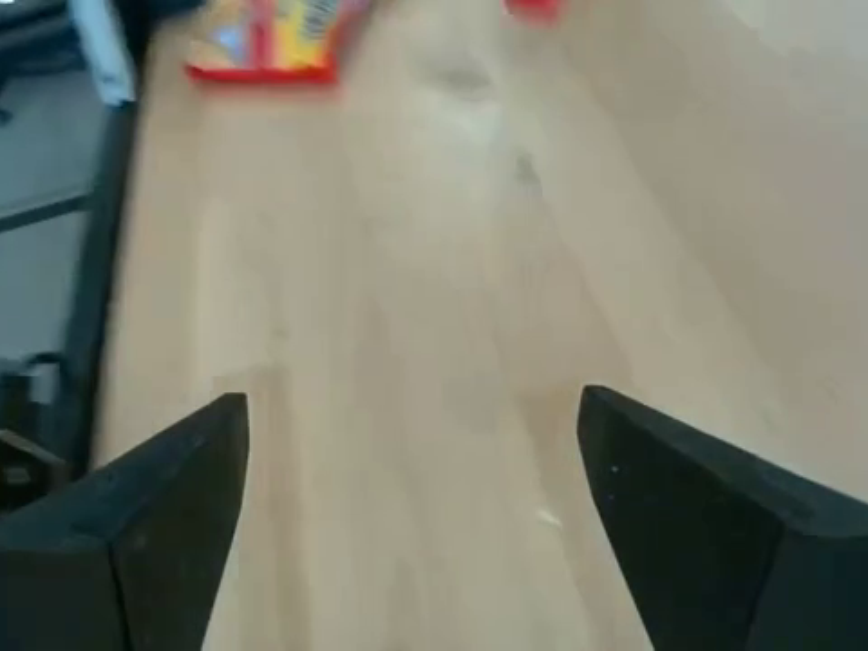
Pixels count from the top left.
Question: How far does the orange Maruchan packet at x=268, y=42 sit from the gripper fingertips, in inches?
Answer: 13.9in

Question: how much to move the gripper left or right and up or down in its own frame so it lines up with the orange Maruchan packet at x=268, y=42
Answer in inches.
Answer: 2.6in to the left, 3.7in up

